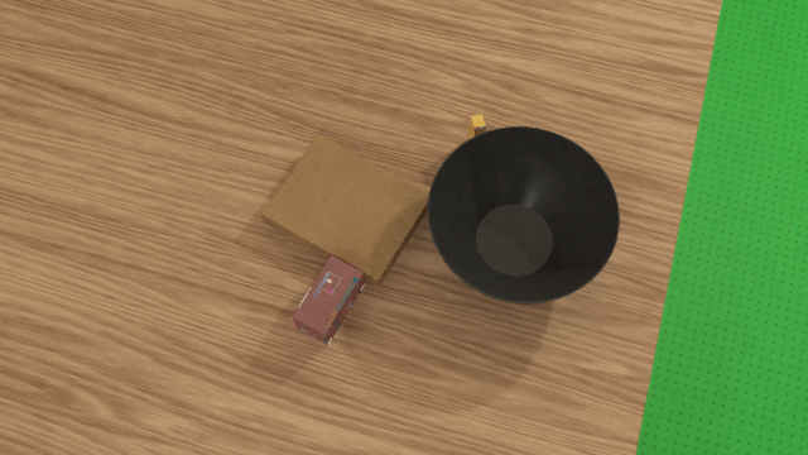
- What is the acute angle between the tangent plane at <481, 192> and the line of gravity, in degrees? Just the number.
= 43
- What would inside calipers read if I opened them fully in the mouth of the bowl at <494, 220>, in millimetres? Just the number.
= 212
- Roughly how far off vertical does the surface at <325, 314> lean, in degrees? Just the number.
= 90
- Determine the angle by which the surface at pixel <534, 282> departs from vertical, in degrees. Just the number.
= 44
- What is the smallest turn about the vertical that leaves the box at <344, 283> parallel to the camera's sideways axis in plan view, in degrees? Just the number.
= 61
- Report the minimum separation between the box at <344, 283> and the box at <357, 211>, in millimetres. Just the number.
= 5
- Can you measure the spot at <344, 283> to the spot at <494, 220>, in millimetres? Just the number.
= 207
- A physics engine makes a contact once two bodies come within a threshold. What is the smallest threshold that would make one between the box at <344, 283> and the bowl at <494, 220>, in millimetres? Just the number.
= 89
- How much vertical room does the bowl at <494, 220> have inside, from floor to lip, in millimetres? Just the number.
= 87
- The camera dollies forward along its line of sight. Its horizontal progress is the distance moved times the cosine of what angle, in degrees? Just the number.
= 68
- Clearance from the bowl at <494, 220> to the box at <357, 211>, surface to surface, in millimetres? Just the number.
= 29
